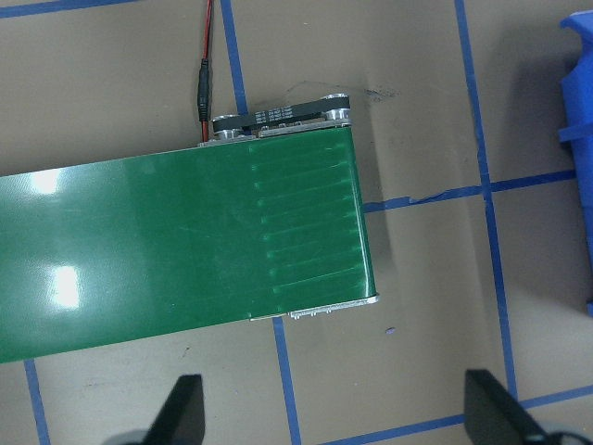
Between point (422, 166) and point (94, 197), which is nearer the lens?
Answer:
Point (94, 197).
Which object has the greater depth, point (309, 260) or point (384, 205)?
Answer:
Point (384, 205).
Seen from the camera, which is farther off, point (141, 88) or point (22, 282)?
Answer:
Point (141, 88).
Depth estimate for point (422, 214), please.
Answer:
Around 446 mm.
What is the direct line distance between point (422, 214) and point (94, 197)?
Answer:
Around 312 mm.
